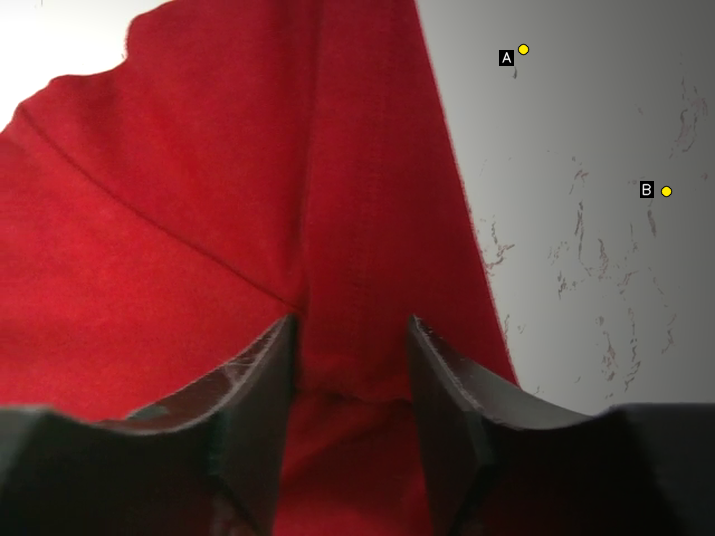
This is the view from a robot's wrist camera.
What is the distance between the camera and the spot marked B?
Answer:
~16.5 cm
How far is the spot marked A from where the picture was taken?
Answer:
~16.1 cm
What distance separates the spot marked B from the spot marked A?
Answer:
~7.7 cm
